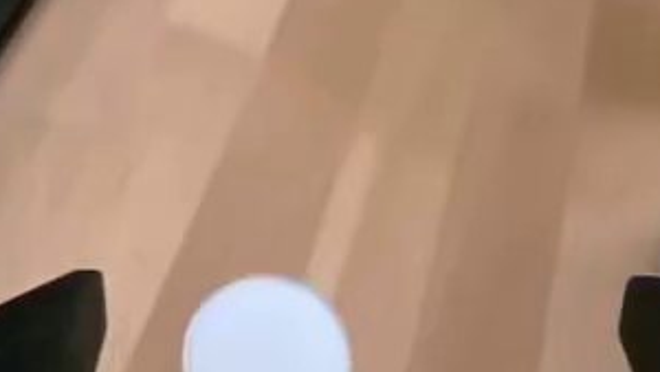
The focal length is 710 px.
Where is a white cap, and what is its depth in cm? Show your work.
Location: (262, 342)
Endpoints: (183, 363), (348, 363)
Apparent size = 348 - 183 = 165 px
Real size ≈ 4.5 cm
Distance = focal length * real size / apparent size = 710 * 4.5 / 165 = 19.4 cm
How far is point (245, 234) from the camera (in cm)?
27.3
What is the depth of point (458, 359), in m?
0.265
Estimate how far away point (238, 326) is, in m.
0.198
